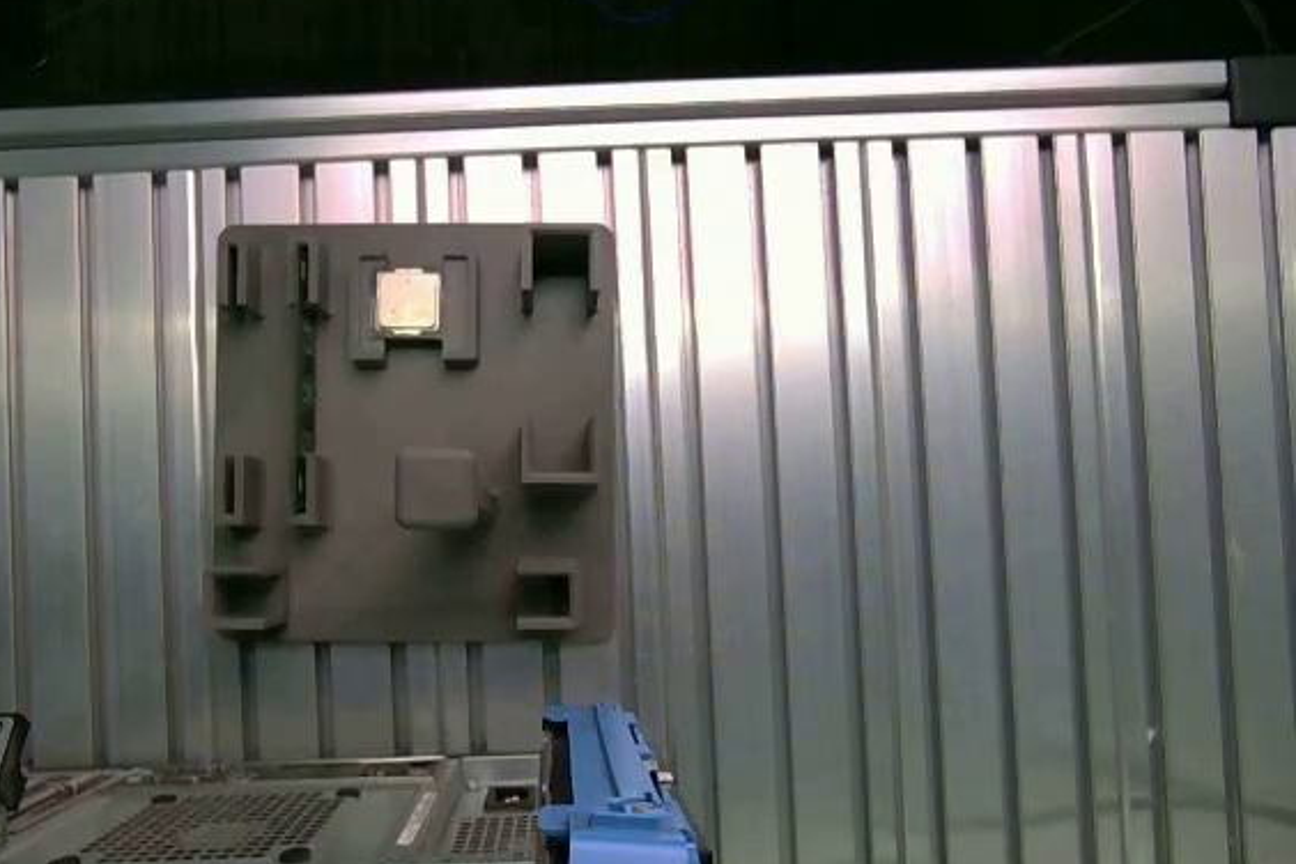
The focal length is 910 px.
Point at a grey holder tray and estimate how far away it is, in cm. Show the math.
Pixel: (414, 433)
Opposite edges: (412, 226), (412, 639)
Size in pixels = 639 - 226 = 413 px
Actual size ~ 21.3 cm
Depth = focal length * actual size / size in pixels = 910 * 21.3 / 413 = 46.9 cm
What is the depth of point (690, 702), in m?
0.473
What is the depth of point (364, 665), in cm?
47.3
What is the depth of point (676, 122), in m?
0.482
